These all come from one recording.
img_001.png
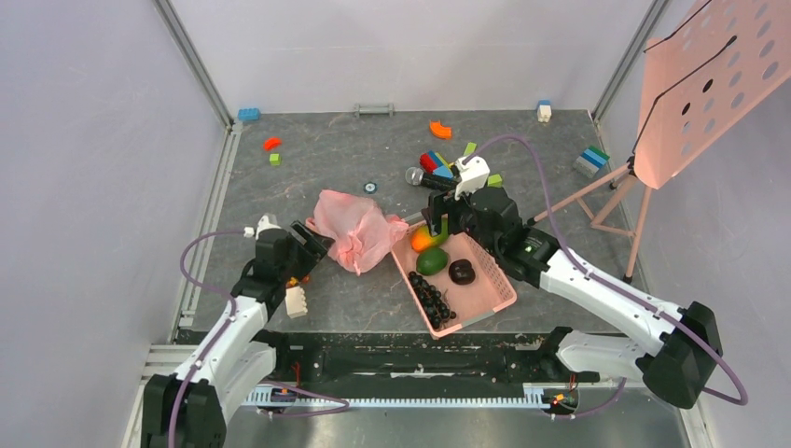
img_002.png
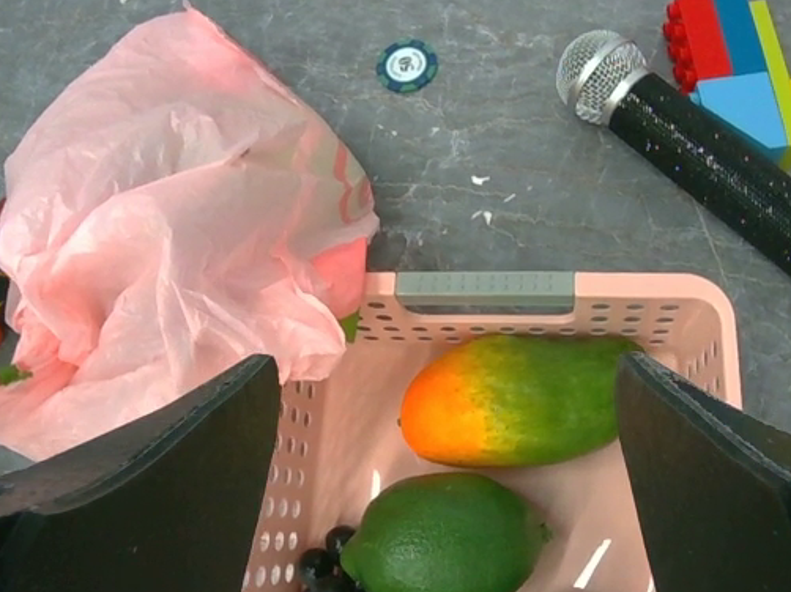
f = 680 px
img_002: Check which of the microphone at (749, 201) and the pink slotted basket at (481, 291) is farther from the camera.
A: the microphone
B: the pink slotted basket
A
